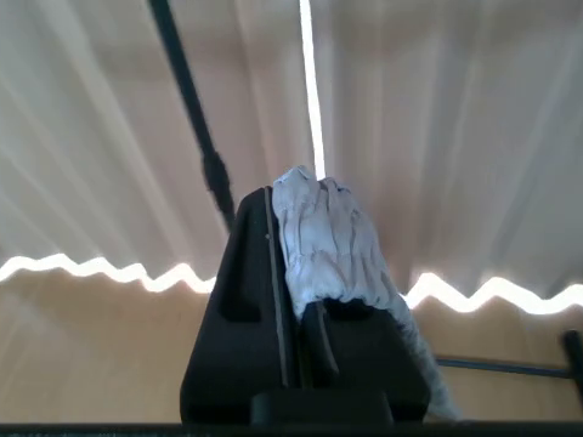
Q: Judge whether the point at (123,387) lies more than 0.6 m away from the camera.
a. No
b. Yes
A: b
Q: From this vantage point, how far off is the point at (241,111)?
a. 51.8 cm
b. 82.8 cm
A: b
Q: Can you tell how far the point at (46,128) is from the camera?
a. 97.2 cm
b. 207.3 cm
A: a
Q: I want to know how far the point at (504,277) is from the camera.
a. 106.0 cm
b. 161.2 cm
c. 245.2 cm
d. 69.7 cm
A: a
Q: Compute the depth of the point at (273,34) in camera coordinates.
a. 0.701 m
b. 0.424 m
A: a
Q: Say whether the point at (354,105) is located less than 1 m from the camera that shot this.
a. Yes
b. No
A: a
